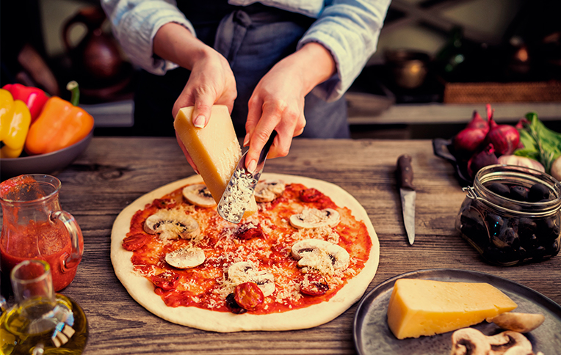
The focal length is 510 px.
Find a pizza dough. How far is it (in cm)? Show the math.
Position in the image: (247, 318)
Edge pixels: (115, 272), (375, 272)
Size in pixels = 375 − 115 = 260 px
Actual size ≈ 27.2 cm
Distance from the camera = focal length × actual size ÷ size in pixels = 510 × 27.2 ÷ 260 = 53.4 cm
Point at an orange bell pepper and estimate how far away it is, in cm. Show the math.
Position in the image: (59, 125)
Edge pixels: (28, 153), (79, 107)
Size in pixels = √((79 − 28)² + (153 − 107)²) = 69 px
Actual size ≈ 9.8 cm
Distance from the camera = focal length × actual size ÷ size in pixels = 510 × 9.8 ÷ 69 = 72.4 cm
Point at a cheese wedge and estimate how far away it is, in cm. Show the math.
Position in the image: (442, 306)
Edge pixels: (388, 311), (512, 301)
Size in pixels = √((512 − 388)² + (311 − 301)²) = 124 px
Actual size ≈ 12.2 cm
Distance from the camera = focal length × actual size ÷ size in pixels = 510 × 12.2 ÷ 124 = 50.2 cm
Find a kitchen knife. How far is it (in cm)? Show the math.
Position in the image: (407, 194)
Edge pixels: (404, 154), (411, 243)
Size in pixels = √((411 − 404)² + (243 − 154)²) = 89 px
Actual size ≈ 12.6 cm
Distance from the camera = focal length × actual size ÷ size in pixels = 510 × 12.6 ÷ 89 = 72.2 cm
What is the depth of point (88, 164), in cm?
79.4
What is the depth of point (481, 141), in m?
0.751
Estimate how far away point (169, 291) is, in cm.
54.6
